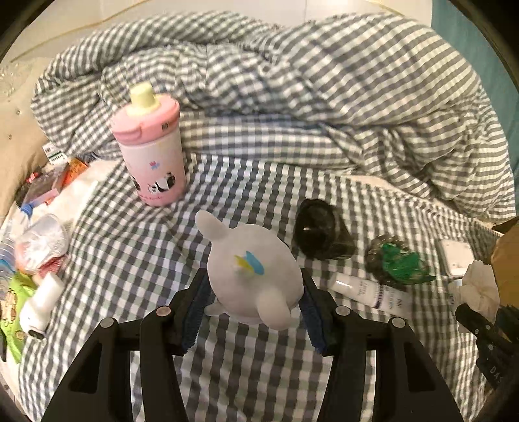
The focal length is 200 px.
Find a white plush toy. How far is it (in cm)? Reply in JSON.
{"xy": [255, 273], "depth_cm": 8.1}
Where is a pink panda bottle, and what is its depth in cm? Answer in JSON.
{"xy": [145, 128], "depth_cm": 16.4}
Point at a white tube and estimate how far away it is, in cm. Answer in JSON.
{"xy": [370, 293], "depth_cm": 17.2}
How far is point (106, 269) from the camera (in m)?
0.185
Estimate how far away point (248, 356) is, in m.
0.147
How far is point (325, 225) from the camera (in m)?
0.193
